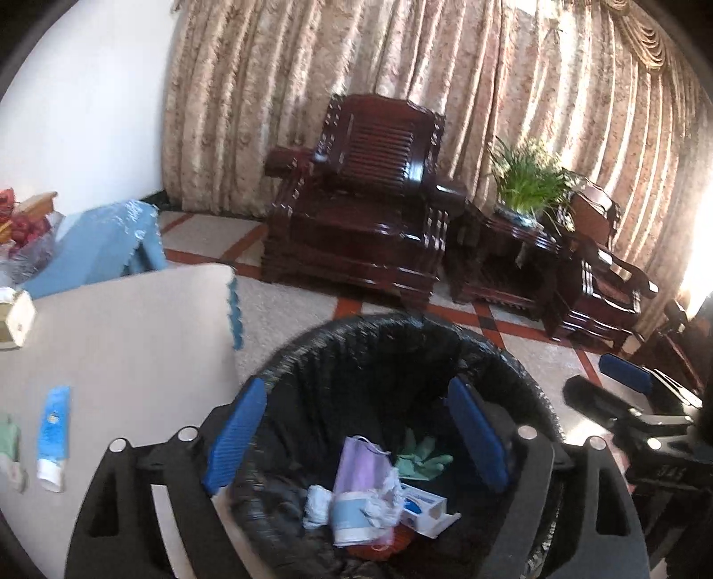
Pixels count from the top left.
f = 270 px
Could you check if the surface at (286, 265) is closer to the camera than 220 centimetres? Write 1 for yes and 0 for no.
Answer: 1
